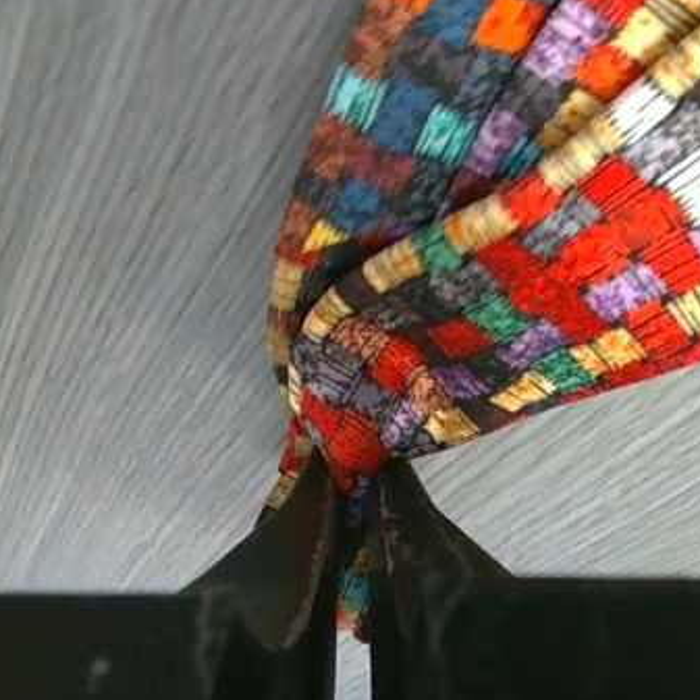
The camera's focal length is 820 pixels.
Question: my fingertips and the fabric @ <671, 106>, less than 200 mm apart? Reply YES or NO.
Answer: YES

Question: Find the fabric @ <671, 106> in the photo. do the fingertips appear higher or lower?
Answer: lower

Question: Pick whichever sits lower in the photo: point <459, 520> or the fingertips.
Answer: point <459, 520>

